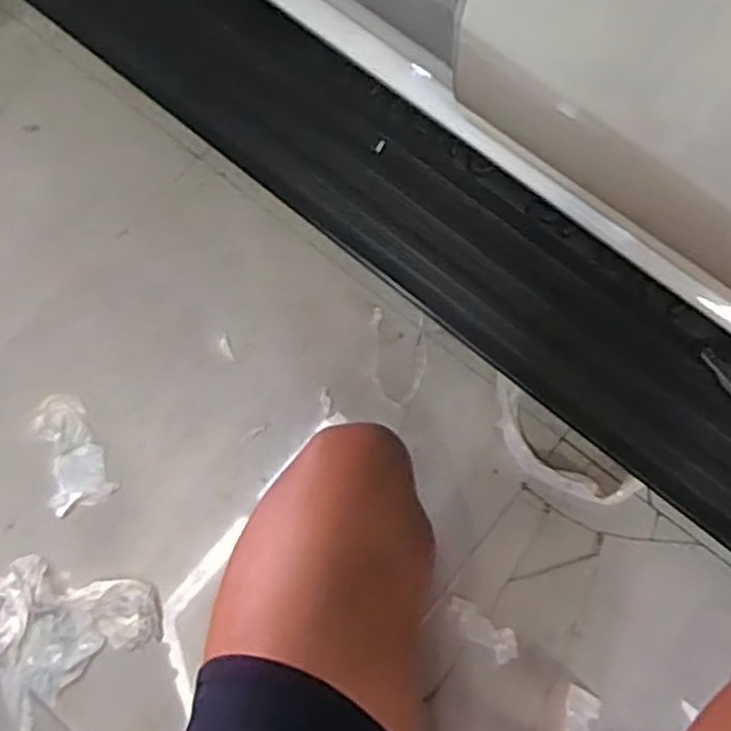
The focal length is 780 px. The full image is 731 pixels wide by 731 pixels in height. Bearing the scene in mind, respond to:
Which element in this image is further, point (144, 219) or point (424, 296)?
point (144, 219)

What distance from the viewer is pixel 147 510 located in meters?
0.924

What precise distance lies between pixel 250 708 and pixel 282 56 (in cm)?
51.7

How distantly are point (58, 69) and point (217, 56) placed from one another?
0.560 meters

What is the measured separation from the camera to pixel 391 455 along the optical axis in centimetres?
71.0

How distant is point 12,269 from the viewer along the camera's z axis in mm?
1028

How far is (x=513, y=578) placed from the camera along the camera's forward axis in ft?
2.930

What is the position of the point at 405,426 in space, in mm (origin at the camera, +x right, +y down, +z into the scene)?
(48, 72, 928)

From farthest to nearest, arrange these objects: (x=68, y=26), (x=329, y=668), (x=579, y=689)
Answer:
(x=579, y=689) → (x=68, y=26) → (x=329, y=668)

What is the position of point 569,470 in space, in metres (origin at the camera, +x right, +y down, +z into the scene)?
(0.241, 0.124, 0.914)

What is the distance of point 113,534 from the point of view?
36.10 inches

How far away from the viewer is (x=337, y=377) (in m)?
0.951

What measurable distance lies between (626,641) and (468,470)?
0.846 ft

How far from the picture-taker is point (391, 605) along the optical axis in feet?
2.056

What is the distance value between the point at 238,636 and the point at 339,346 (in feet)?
1.401

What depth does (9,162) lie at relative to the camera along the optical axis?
3.525 ft

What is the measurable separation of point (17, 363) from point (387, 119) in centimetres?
59.5

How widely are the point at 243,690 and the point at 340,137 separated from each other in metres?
0.440

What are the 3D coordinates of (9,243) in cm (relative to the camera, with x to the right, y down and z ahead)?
(-47.6, -16.4, 104.3)

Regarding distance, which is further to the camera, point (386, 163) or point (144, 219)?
point (144, 219)

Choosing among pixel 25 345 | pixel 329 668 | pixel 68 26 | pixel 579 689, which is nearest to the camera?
pixel 329 668

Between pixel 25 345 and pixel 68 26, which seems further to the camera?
pixel 25 345

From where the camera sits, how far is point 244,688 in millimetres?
605
